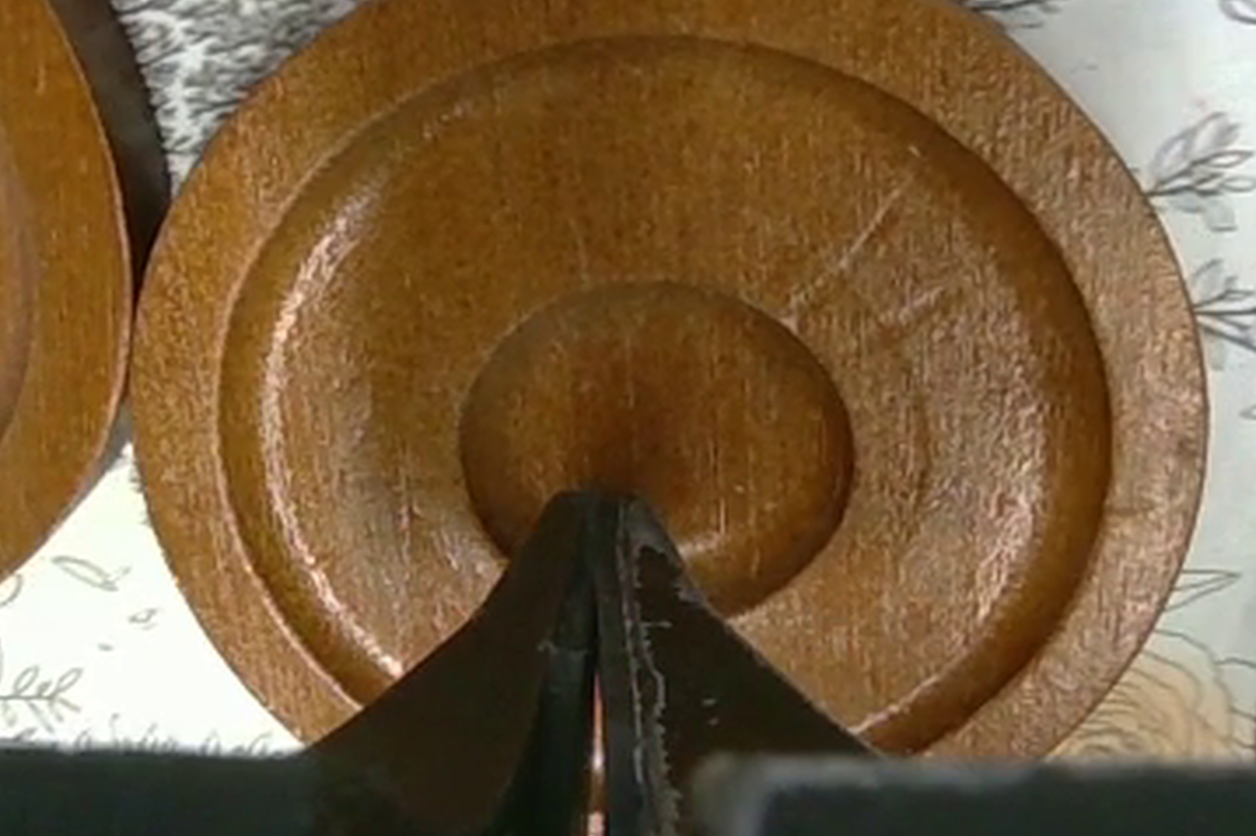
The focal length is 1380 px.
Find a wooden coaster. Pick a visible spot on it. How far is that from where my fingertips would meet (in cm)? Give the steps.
Where the fingertips would meet: at (600, 523), depth ≈ 14.9 cm
Wooden coaster: at (666, 372), depth ≈ 14.3 cm
Ahead = object depth - fingertip depth = 14.3 - 14.9 = -0.6 cm
Right of the fingertips ≈ 0.7 cm
Down from the fingertips ≈ -1.6 cm
Distance = sqrt(ahead^2 + right^2 + down^2) = sqrt((-0.6)^2 + 0.7^2 + (-1.6)^2) = 1.8 cm
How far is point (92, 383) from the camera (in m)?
0.143
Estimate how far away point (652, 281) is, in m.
0.138
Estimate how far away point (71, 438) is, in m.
0.146
